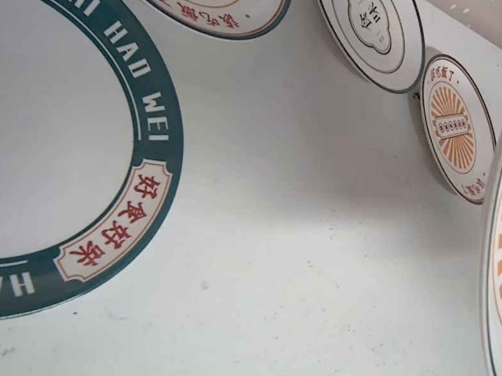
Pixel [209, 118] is zero centimetres above the work surface.
